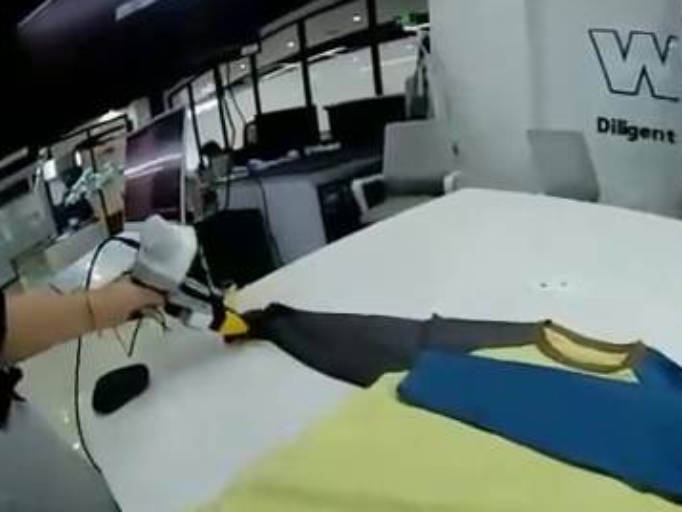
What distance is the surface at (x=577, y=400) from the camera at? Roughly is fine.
31 cm.
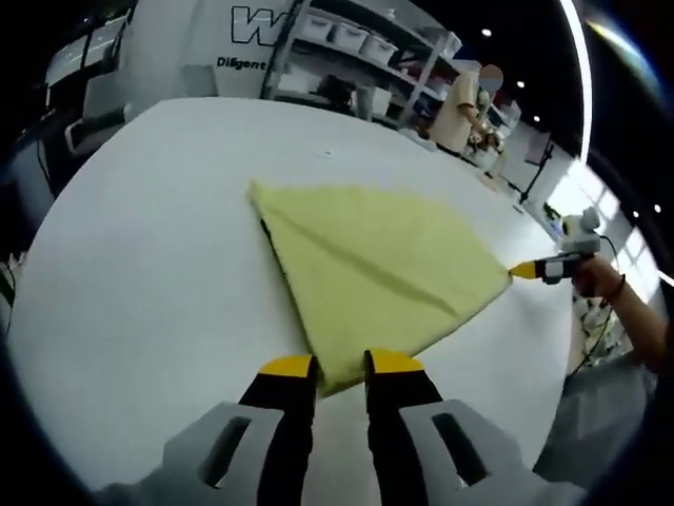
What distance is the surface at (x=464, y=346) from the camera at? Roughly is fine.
18 cm.
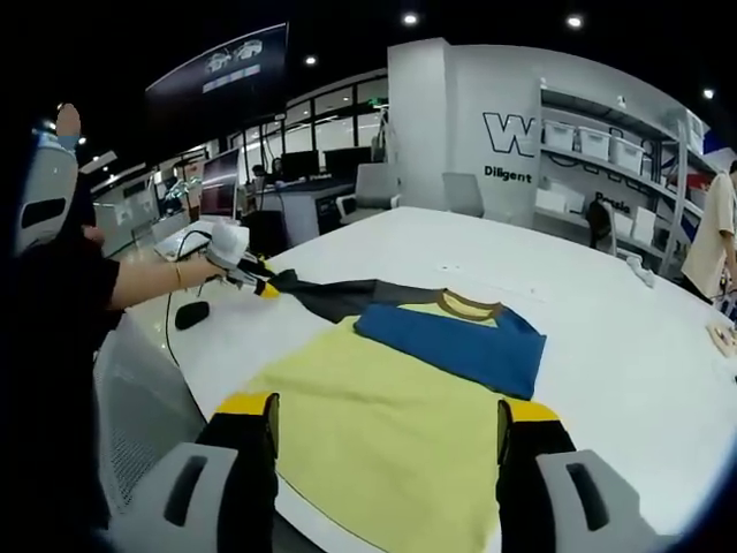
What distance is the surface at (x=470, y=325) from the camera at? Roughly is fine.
40 cm.
